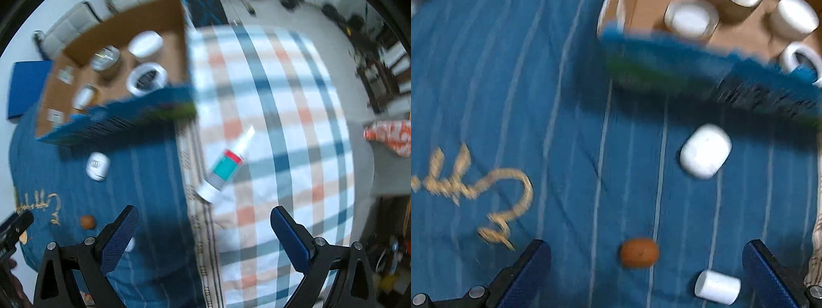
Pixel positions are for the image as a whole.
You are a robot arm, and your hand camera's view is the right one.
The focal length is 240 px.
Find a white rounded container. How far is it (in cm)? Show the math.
Position in the image: (706, 151)
Opposite edges: (688, 138), (722, 164)
Size in the image = sqrt((722 - 688)^2 + (164 - 138)^2) = 43 px
Actual size: about 4.8 cm
Depth = focal length * actual size / size in the image = 240 * 4.8 / 43 = 26.8 cm
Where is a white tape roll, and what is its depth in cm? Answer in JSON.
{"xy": [804, 61], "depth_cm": 24.1}
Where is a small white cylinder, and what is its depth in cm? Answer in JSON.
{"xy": [717, 287], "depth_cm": 23.5}
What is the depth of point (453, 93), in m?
0.259
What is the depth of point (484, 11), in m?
0.267
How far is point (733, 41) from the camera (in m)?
0.281
